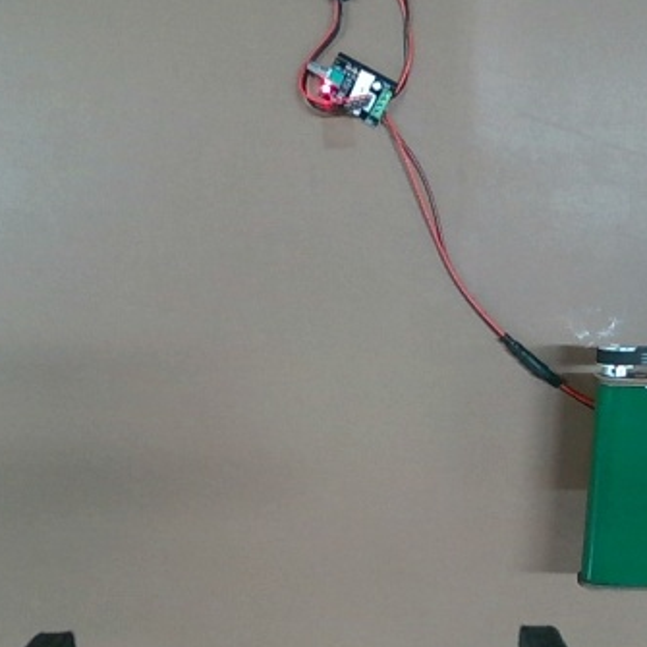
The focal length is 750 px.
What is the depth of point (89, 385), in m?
0.589
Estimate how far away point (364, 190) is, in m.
0.566
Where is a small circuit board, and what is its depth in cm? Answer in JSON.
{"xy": [364, 93], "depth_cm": 54.3}
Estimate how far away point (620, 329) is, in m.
0.584
